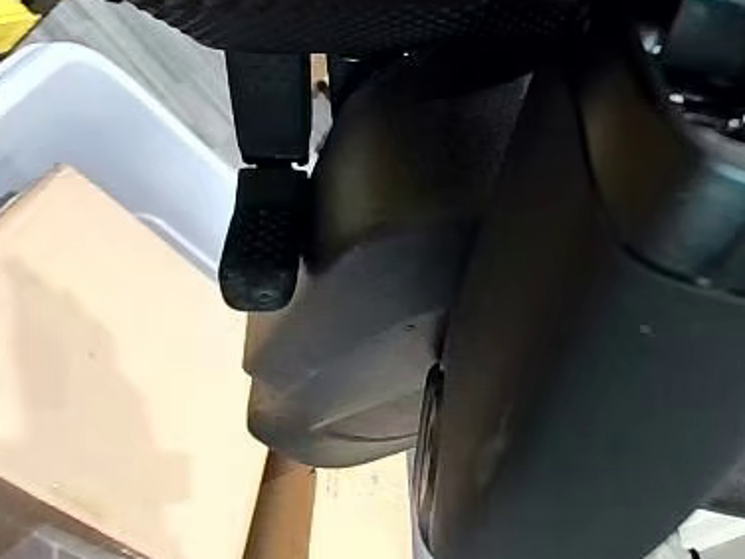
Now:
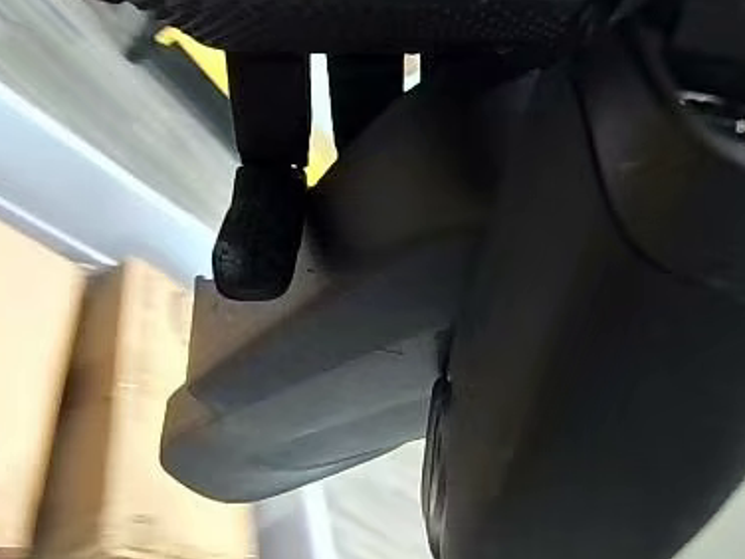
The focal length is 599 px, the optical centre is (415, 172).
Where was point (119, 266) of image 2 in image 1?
hidden
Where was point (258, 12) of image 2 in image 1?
on the gripper
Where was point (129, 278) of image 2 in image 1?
hidden
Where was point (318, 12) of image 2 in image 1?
on the gripper
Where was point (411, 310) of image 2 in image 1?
on the gripper
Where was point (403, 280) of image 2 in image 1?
on the gripper
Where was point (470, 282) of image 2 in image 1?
on the gripper
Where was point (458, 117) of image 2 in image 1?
on the gripper
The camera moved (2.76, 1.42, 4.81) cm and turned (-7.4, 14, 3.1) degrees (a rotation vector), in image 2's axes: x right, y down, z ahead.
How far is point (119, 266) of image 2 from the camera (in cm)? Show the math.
Match in image 1: hidden, so can't triangulate
Depth ≈ 47.5 cm
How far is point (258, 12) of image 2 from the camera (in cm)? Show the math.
Match in image 1: it moves with the camera, so can't triangulate
Depth ≈ 6.9 cm
